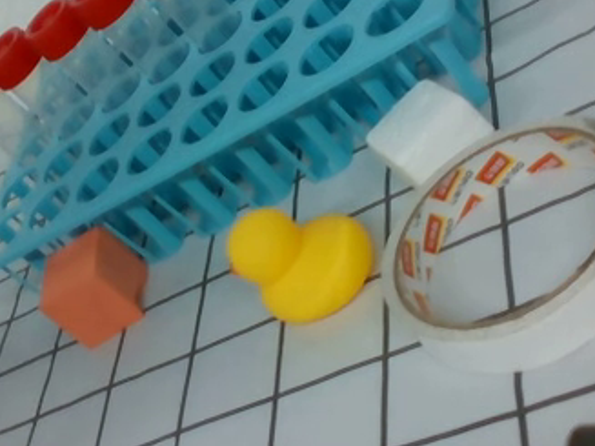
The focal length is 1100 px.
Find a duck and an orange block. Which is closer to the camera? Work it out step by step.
Duck: at (310, 268), depth ≈ 36.7 cm
Orange block: at (91, 279), depth ≈ 44.3 cm
Compare the depths: 36.7 < 44.3
Answer: duck
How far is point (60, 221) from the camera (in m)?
0.47
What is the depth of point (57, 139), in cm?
51.4
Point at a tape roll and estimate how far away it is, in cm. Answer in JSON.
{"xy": [524, 337], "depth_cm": 30.6}
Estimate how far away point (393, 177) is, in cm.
40.1
